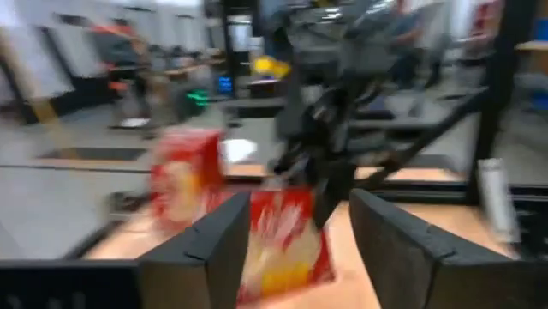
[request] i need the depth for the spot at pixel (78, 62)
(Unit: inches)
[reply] 190.1 inches.
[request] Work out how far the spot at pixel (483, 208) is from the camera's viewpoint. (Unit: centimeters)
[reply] Estimated at 54.2 centimeters.
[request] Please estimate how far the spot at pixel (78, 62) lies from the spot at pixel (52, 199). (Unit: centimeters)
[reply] Looks like 342.4 centimeters.
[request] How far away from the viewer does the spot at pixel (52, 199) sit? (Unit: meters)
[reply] About 2.500 meters.
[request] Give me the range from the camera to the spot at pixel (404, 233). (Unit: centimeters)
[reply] Maybe 7.0 centimeters.
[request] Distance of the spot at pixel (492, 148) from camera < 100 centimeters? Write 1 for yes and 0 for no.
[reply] 1
